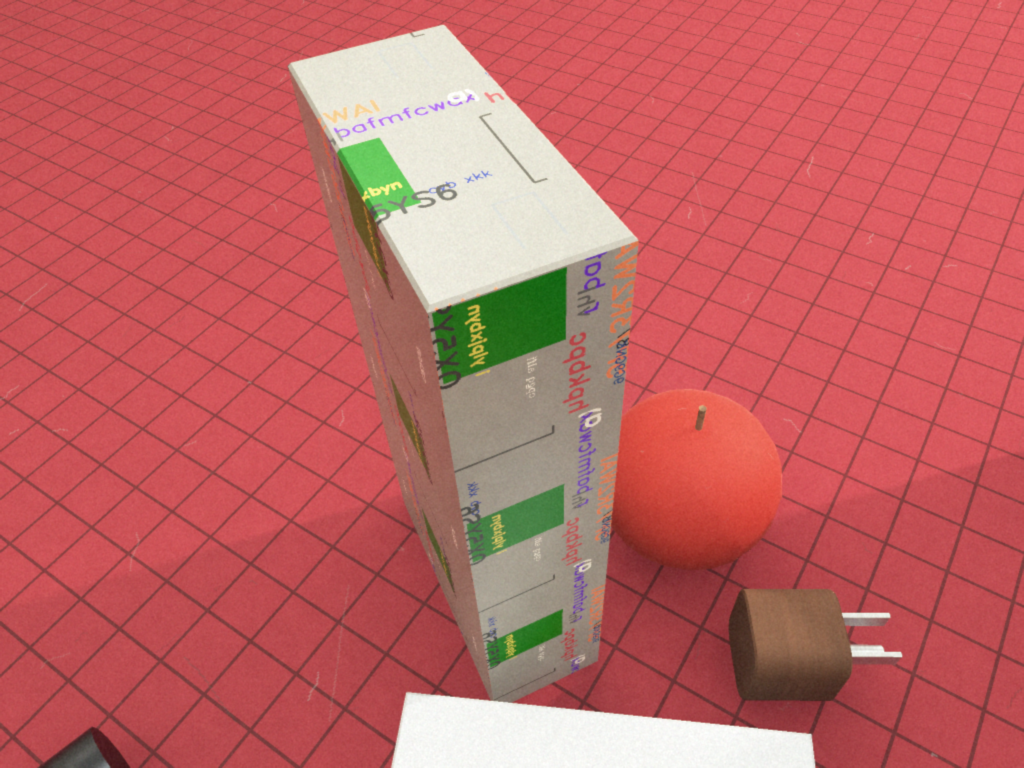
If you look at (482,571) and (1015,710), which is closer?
(482,571)

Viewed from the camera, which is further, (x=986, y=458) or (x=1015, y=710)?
(x=986, y=458)

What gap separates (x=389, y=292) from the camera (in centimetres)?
15.6

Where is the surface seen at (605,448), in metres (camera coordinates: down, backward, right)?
(0.014, -0.178, 0.021)

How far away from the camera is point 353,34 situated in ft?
1.907

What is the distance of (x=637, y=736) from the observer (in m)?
0.226

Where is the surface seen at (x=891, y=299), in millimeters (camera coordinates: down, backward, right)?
(-40, -381, 180)

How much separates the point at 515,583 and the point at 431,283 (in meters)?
0.102

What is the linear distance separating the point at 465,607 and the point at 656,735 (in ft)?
0.212

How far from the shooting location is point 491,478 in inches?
6.55

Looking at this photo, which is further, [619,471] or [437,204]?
[619,471]

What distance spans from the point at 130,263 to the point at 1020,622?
429mm

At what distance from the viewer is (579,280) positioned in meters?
0.136

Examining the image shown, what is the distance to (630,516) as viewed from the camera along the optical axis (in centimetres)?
26.6

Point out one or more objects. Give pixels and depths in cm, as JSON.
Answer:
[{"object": "box", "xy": [481, 338], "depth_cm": 13.5}]

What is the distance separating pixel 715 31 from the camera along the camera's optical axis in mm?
561

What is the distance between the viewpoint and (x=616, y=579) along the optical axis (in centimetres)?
29.3

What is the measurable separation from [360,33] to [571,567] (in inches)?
19.45
